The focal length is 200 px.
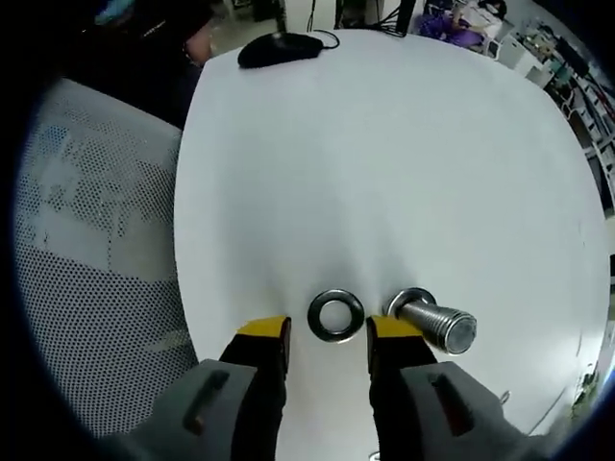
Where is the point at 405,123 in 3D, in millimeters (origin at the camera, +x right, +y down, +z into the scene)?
(81, -101, 161)

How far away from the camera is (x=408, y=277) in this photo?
0.428 ft

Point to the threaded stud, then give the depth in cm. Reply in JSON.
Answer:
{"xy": [437, 324], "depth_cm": 6.8}

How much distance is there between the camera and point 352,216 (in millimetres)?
141

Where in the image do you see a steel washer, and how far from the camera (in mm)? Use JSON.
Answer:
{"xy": [335, 315], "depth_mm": 126}

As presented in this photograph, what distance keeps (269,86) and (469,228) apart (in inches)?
9.62

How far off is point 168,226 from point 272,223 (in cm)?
12.0

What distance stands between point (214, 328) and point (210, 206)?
97 millimetres

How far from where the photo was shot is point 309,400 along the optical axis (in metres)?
0.11

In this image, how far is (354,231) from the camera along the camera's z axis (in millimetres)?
139

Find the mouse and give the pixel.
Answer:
(279, 47)

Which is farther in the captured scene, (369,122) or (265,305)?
(369,122)

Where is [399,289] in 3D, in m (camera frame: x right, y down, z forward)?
(0.054, 0.041, 0.129)

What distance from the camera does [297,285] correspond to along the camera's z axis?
0.431 feet

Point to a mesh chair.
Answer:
(86,259)

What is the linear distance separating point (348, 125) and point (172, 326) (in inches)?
9.70

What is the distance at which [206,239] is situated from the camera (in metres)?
0.14

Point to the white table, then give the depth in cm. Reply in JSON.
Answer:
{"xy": [384, 154], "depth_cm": 15.3}

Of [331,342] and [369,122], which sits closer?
[331,342]

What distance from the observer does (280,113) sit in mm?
167

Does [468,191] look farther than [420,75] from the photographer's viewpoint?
No

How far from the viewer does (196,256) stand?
138 mm
